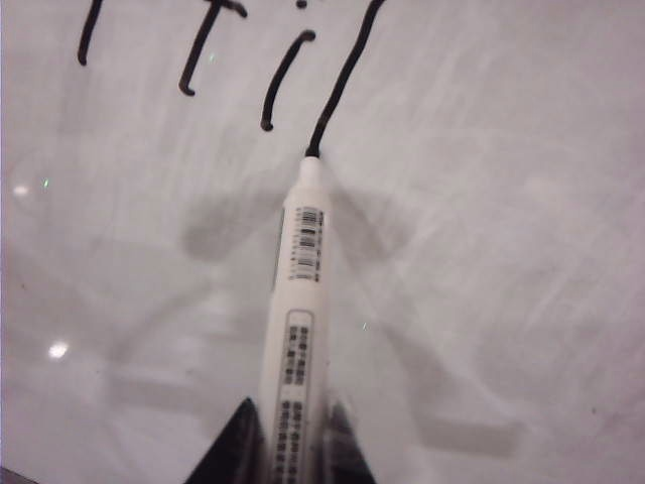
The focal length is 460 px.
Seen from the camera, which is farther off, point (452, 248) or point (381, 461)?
Point (381, 461)
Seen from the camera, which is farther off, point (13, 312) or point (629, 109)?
Point (13, 312)
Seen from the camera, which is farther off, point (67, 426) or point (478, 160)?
Point (67, 426)
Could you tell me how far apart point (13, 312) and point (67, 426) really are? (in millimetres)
About 74 mm
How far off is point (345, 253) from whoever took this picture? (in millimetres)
About 167 mm
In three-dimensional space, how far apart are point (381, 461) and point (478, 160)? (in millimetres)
About 147 mm
